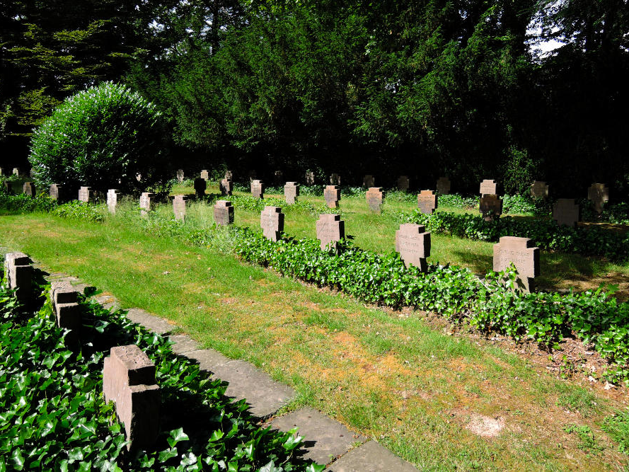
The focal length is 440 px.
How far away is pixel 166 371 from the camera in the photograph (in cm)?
355

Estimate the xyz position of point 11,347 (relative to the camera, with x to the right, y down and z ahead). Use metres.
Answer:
(-2.48, 0.91, 3.64)

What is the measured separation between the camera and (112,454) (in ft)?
8.00

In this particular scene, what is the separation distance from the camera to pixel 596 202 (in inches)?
604

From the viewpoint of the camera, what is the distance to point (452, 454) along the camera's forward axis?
3.36 m

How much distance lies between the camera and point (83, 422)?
105 inches

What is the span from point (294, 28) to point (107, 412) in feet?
77.8

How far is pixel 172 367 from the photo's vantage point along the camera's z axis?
12.1ft

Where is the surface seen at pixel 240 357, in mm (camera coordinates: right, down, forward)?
(-805, 1324, 4848)

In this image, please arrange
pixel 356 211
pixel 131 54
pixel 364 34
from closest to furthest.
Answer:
pixel 356 211 → pixel 364 34 → pixel 131 54

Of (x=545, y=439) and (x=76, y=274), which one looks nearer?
(x=545, y=439)

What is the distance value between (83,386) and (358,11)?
57.5ft

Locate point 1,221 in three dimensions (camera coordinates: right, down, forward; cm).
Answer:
(-919, -44, 1306)

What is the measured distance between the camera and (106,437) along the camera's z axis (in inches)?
102

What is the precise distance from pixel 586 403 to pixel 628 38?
17.8m

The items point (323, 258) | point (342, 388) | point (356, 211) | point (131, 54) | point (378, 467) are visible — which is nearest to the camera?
point (378, 467)

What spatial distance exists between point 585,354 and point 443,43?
746 inches

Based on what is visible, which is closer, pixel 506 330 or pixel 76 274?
pixel 506 330

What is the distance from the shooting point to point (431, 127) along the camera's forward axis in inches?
757

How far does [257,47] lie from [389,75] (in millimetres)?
7875

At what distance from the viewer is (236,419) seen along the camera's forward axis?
119 inches

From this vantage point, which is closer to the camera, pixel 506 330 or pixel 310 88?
pixel 506 330

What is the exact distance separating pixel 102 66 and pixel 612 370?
33.9 metres
